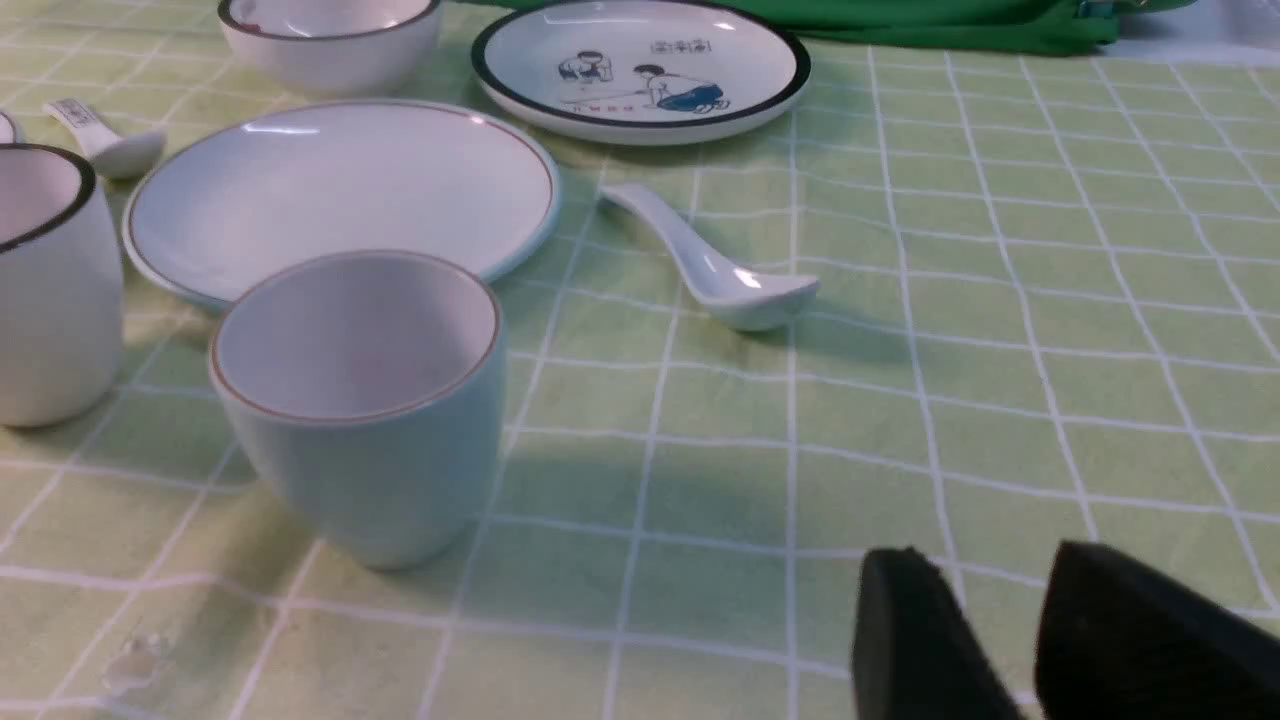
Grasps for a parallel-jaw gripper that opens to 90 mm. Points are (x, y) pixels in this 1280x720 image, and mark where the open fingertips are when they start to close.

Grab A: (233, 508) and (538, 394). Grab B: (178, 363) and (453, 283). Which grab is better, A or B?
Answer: A

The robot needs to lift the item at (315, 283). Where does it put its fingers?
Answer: [[204, 446], [534, 377]]

